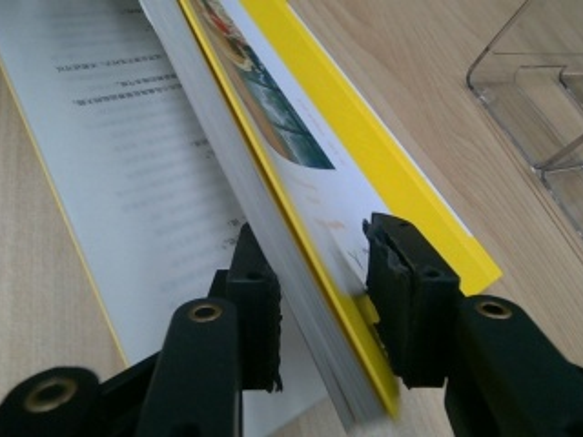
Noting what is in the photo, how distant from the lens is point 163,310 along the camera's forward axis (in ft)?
0.443

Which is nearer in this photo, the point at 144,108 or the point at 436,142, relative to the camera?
the point at 144,108

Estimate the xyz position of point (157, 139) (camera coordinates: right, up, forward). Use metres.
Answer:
(-0.058, 0.034, 0.170)

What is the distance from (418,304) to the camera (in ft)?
0.241

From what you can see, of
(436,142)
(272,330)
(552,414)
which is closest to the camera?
(552,414)

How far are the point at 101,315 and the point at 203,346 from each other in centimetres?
8.5

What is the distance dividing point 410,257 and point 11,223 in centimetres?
13.2

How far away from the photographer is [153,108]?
0.584 feet

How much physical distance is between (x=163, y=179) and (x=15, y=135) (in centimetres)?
5.7

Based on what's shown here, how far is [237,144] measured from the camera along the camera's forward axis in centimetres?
9.6

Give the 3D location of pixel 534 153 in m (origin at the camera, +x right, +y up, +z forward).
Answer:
(0.151, 0.040, 0.244)

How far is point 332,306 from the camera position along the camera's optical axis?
82 millimetres

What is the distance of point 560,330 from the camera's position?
182 mm

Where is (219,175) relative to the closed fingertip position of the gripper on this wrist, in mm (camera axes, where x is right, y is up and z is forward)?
(-39, 25, 57)

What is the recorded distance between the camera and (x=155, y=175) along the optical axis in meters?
0.161

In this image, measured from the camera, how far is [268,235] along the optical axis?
88 millimetres

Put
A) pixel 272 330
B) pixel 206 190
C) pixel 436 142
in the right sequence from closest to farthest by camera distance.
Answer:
pixel 272 330
pixel 206 190
pixel 436 142

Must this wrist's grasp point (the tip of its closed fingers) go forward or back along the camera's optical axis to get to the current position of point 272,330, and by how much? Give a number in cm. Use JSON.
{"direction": "back", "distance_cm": 3.6}

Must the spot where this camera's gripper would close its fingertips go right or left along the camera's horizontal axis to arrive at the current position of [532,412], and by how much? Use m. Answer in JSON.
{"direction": "right", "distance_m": 0.021}

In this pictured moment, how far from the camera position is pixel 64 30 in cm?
18.6

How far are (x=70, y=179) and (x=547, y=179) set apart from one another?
0.249m

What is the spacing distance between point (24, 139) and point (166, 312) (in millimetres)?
89

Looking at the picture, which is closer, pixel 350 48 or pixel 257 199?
pixel 257 199

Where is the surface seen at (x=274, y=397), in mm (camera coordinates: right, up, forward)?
(-6, -60, 132)

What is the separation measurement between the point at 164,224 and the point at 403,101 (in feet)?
0.518

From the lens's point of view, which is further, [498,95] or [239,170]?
[498,95]

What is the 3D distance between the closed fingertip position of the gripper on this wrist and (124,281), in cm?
7.2
